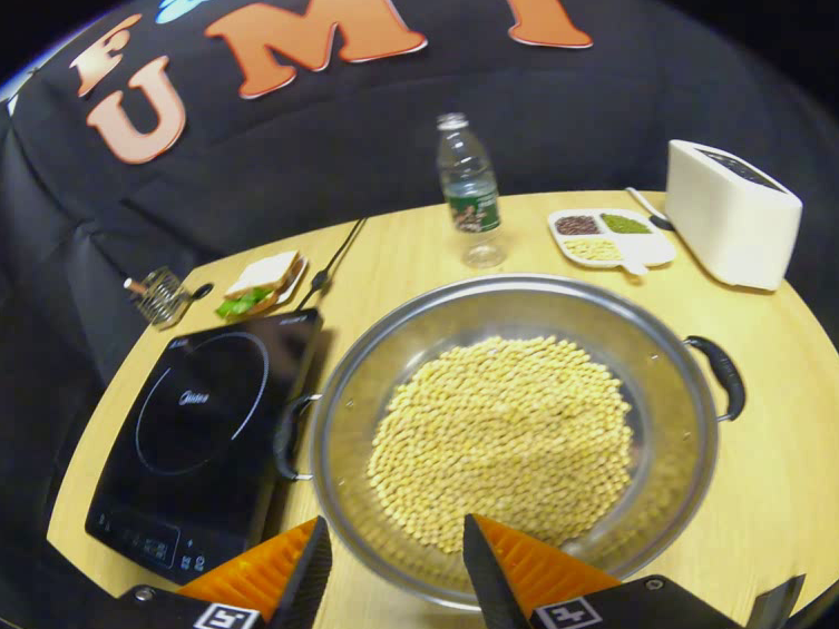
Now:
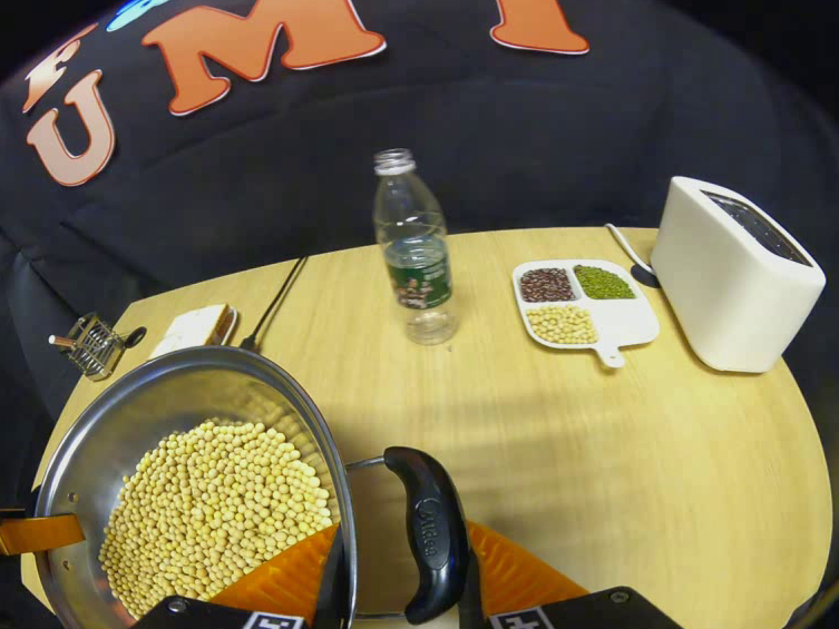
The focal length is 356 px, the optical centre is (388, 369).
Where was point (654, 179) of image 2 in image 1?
[660, 150]
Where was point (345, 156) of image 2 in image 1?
[398, 136]
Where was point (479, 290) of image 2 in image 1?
[522, 231]
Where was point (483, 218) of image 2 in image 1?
[520, 185]
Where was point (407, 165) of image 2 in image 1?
[462, 123]
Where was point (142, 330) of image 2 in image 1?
[208, 285]
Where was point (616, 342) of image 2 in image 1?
[640, 262]
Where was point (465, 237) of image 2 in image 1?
[506, 198]
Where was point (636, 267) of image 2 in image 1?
[654, 217]
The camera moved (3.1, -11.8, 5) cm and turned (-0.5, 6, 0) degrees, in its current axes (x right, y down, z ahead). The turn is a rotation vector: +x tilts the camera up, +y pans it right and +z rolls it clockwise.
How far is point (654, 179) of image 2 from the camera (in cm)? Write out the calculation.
Match in image 1: (660, 150)
Lens distortion: too large to triangulate
Depth by eye ≈ 41.0 cm
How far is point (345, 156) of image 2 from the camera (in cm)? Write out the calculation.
Match in image 1: (398, 136)
Lens distortion: too large to triangulate
Depth by eye ≈ 46.9 cm
